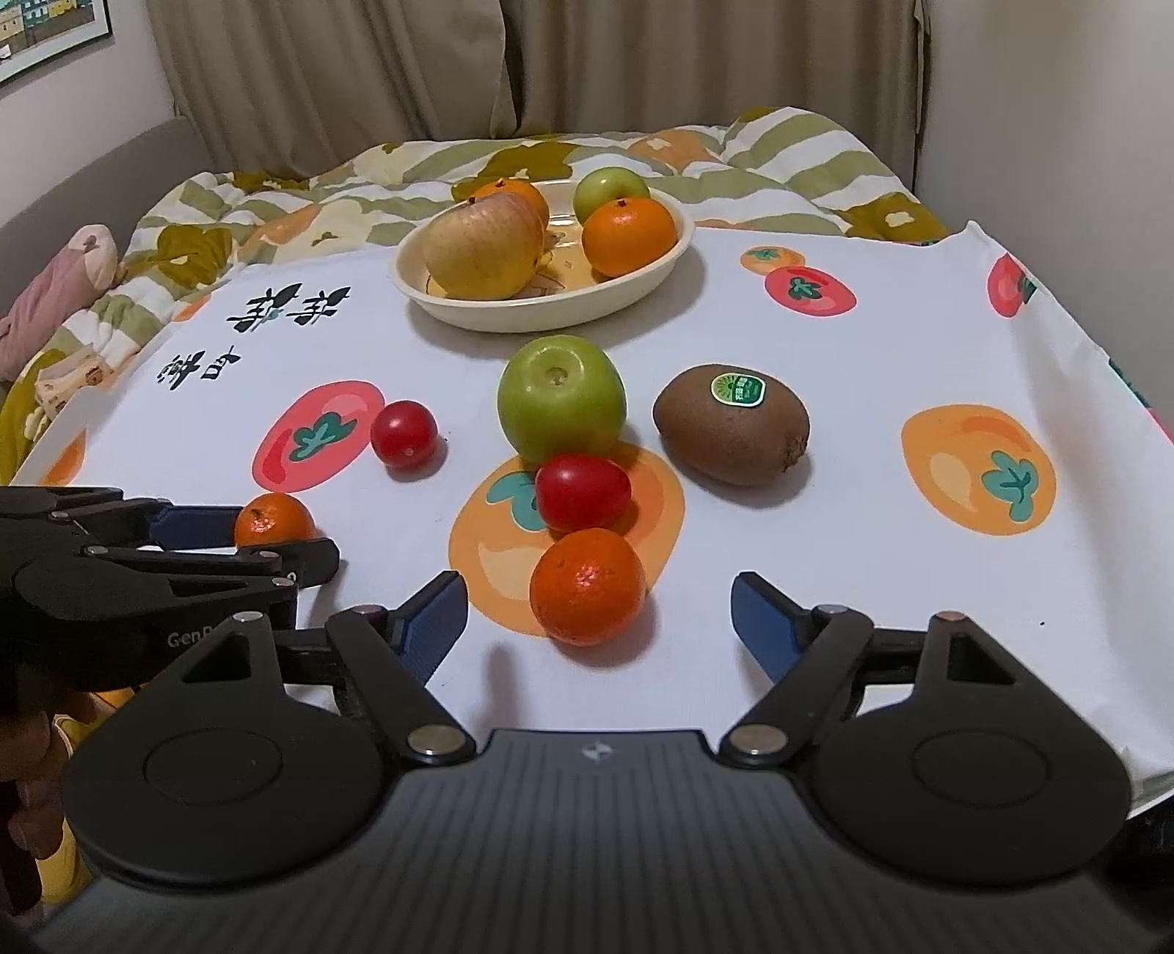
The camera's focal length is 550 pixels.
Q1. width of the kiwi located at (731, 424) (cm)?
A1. About 6.4 cm.

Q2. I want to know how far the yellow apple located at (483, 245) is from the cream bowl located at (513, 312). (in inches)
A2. About 1.9 in.

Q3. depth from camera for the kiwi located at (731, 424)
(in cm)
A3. About 19.7 cm.

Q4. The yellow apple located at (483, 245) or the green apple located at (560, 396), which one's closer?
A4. The green apple.

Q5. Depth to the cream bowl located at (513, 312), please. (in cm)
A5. About 27.1 cm.

